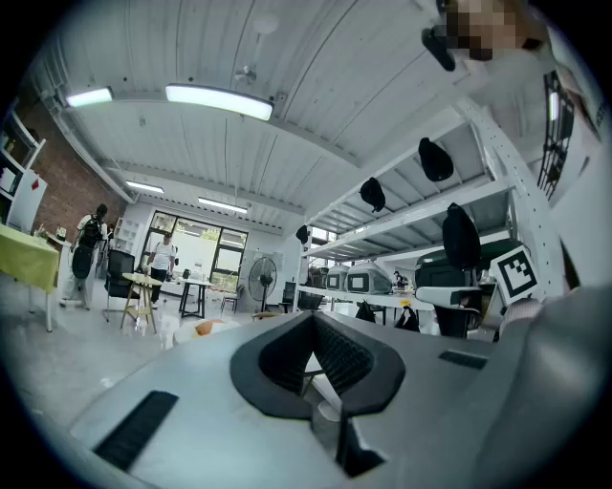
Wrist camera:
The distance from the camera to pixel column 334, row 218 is 1724 millimeters.
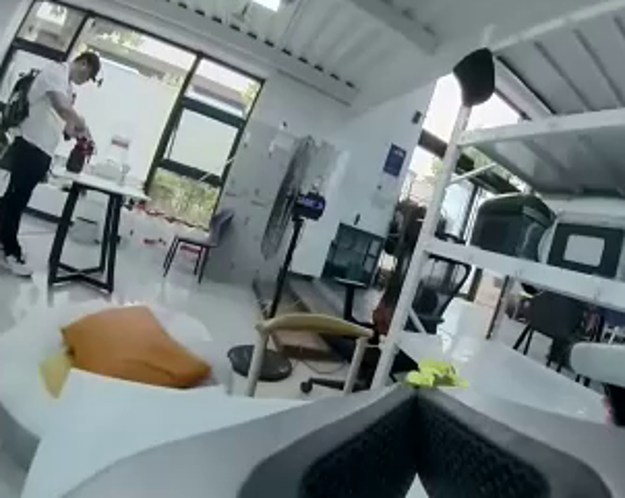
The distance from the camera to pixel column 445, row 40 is 2298 millimeters.
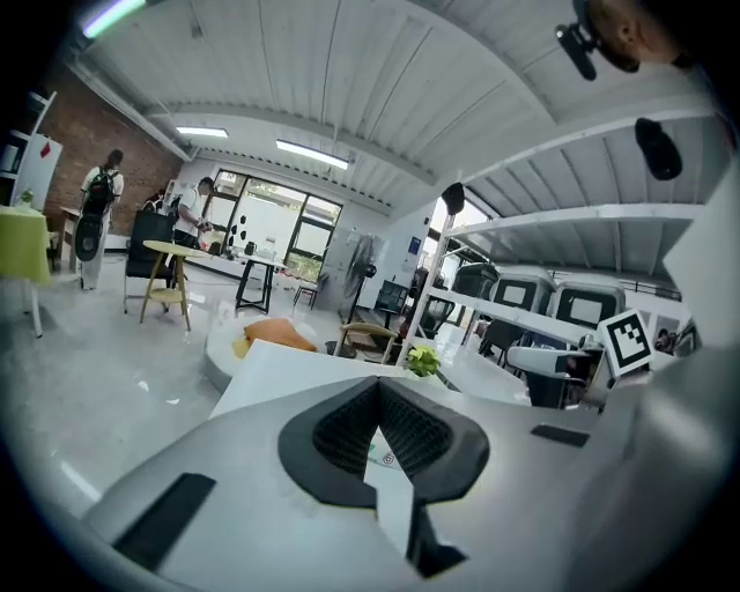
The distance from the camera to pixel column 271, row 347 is 494 millimeters.
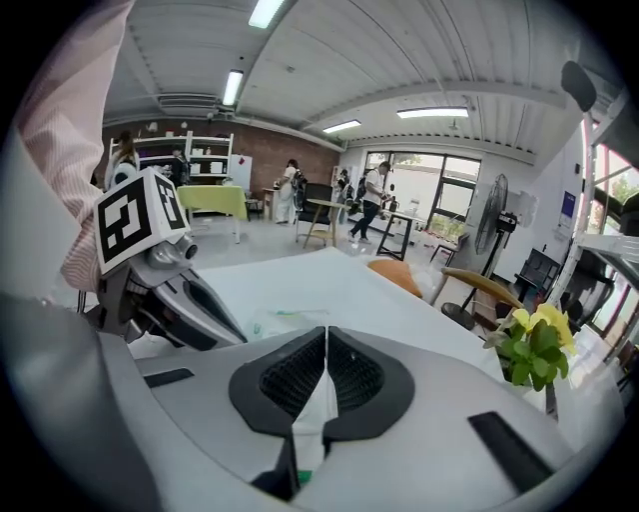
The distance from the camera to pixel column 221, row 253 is 1731 millimeters.
